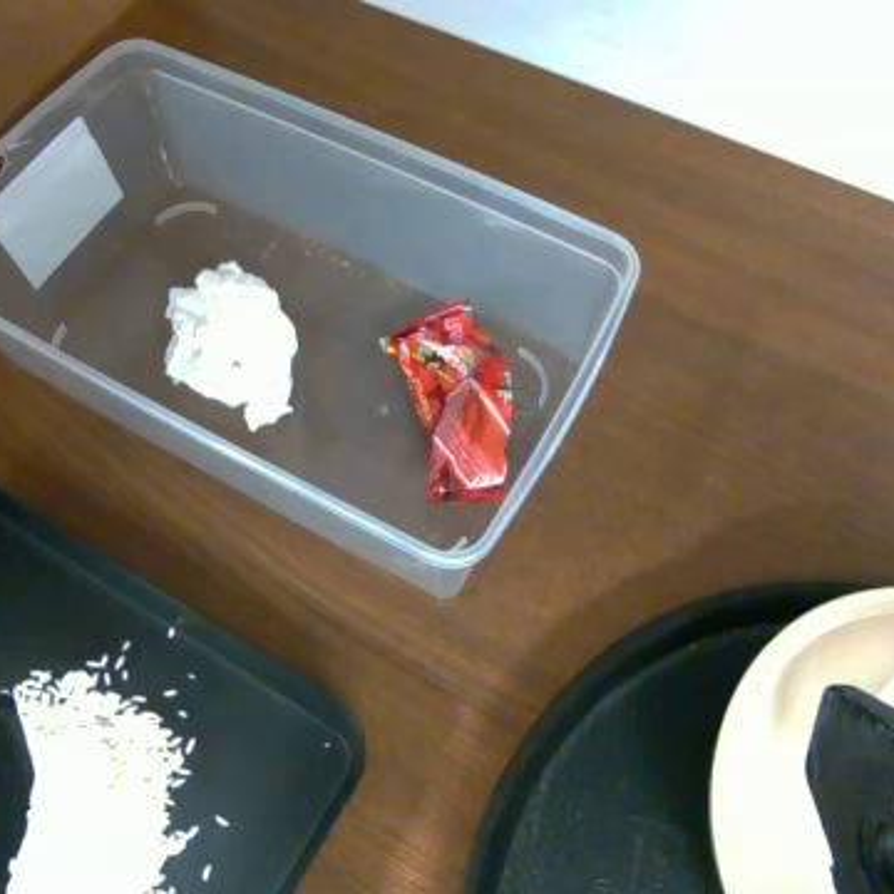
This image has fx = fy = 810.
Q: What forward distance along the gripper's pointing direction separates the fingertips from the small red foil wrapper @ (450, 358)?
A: 34 centimeters
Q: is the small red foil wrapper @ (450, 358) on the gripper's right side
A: yep
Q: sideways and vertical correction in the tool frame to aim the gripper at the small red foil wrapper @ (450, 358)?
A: right: 1 centimeter, down: 7 centimeters
